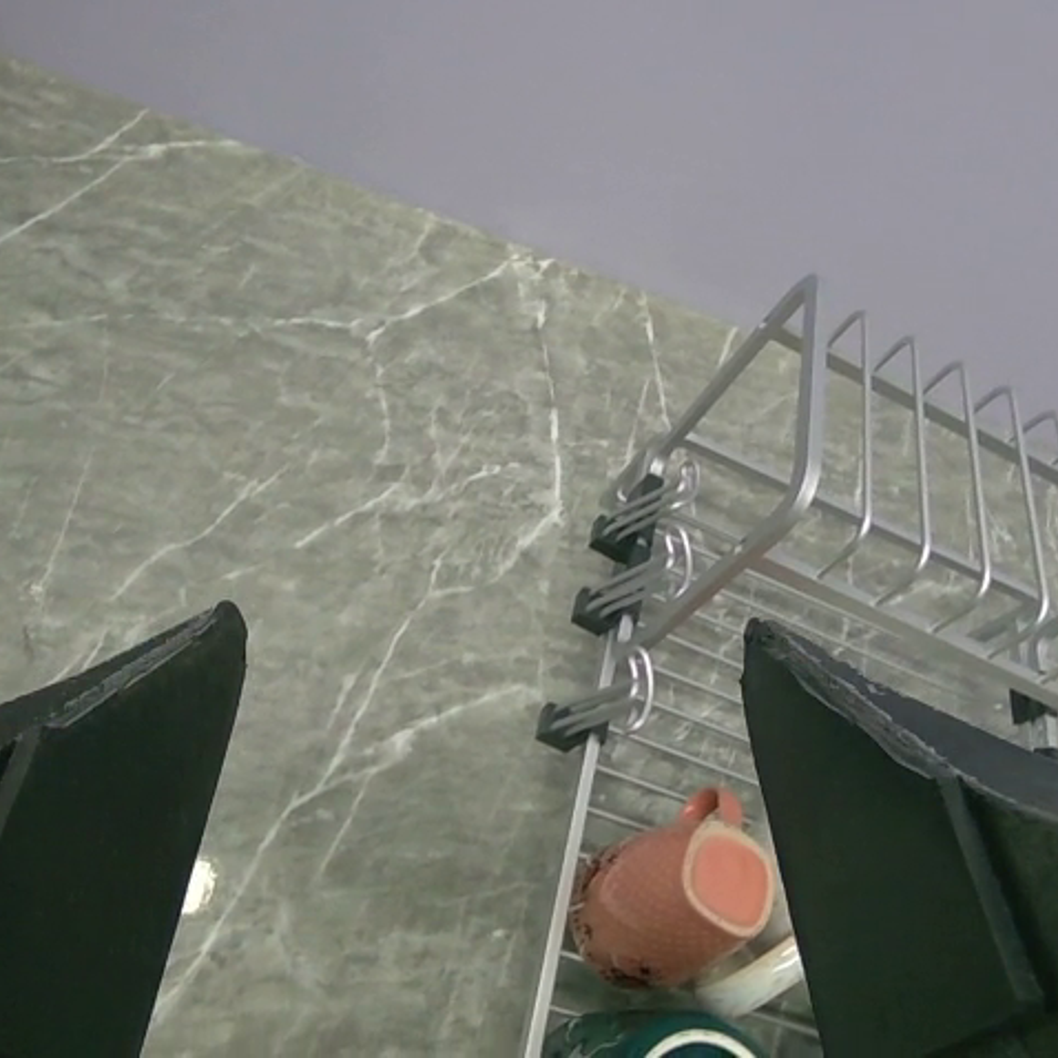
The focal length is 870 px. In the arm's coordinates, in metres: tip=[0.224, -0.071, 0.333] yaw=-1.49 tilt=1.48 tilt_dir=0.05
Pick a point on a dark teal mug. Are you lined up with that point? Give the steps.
Dark teal mug: at (614, 1025)
Spot straight below the gripper: (246, 928)
Error right in the picture: about 0.137 m
Error up in the picture: about -0.040 m
Picture right, in the arm's axes = (cos(yaw), sin(yaw)) = (cos(-1.49), sin(-1.49)) = (0.081, -0.997)
Picture up, in the arm's axes = (-sin(yaw), cos(yaw)) = (0.997, 0.081)
Move = error right * picture right + error up * picture up = 0.137 * (0.081, -0.997) + (-0.040) * (0.997, 0.081) = (-0.029, -0.140) m
Goal = tip + move = (0.224, -0.071) + (-0.029, -0.140) = (0.195, -0.211) m
Length of the move = sqrt((-0.029)^2 + (-0.140)^2) = 0.143 m
Lined up (within 0.02 m)? 0.143 >= 0.02, so no
